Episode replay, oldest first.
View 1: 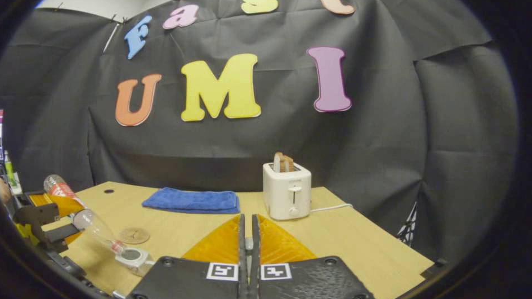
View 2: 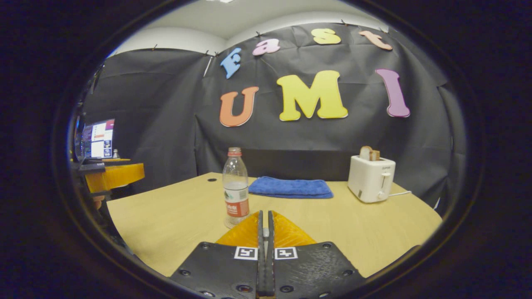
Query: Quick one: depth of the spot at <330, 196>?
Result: 44.7 centimetres.
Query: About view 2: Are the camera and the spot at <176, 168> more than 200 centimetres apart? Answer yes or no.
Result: No.
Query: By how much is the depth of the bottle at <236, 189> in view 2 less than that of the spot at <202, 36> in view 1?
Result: 40.3 centimetres.
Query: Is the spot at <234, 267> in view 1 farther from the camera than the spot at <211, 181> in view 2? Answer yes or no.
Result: No.
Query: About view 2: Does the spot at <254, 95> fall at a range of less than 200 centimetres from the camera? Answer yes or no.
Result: Yes.
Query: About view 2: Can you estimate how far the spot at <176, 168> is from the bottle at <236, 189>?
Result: 82.5 centimetres.
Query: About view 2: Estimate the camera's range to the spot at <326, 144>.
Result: 59.8 centimetres.
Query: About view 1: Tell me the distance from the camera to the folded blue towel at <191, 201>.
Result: 60.1 centimetres.
